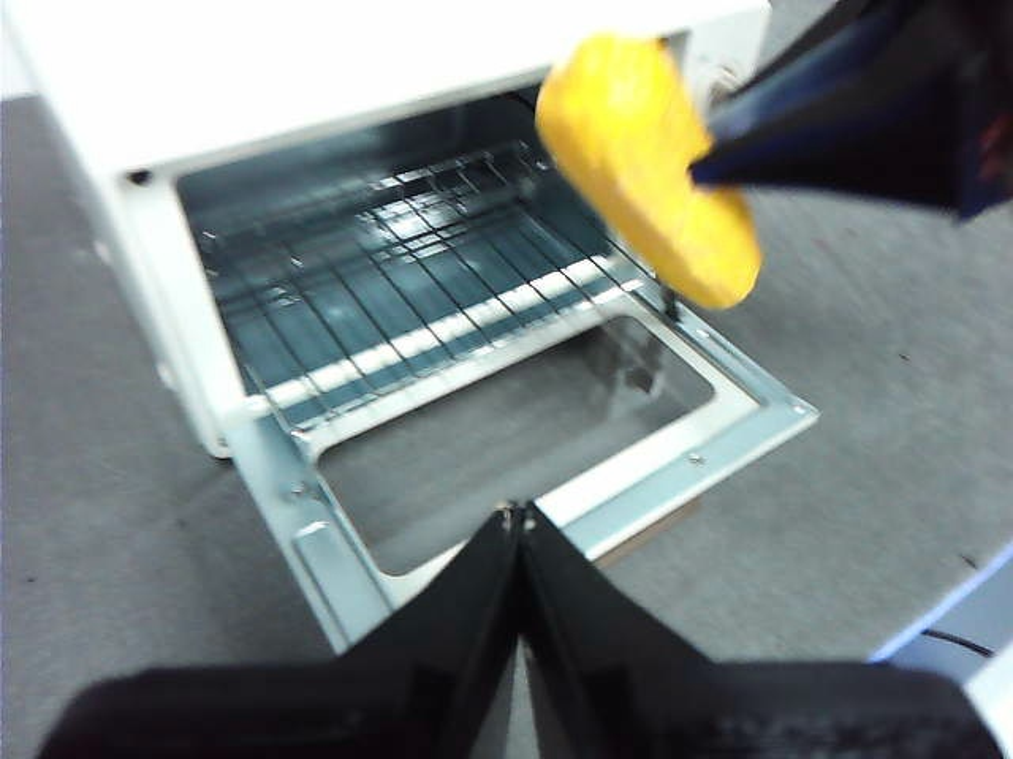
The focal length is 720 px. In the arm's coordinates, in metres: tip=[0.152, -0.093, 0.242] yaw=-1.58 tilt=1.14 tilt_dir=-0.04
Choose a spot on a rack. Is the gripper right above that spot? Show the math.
Rack: pixel (388, 280)
Spot straight below the gripper: below the image
Offset right in the image ≈ -0.076 m
Offset up in the image ≈ 0.327 m
Image right, in the arm's axes = (cos(yaw), sin(yaw)) = (cos(-1.58), sin(-1.58)) = (-0.009, -1.000)
Image up, in the arm's axes = (-sin(yaw), cos(yaw)) = (1.000, -0.009)
Move = offset right × image right + offset up × image up = -0.076 × (-0.009, -1.000) + 0.327 × (1.000, -0.009) = (0.328, 0.073) m
New position = tip + move = (0.152, -0.093) + (0.328, 0.073) = (0.480, -0.020) m
Length of the move = √(0.328² + 0.073²) = 0.336 m
Lined up (within 0.02 m)? 0.336 ≥ 0.02, so no
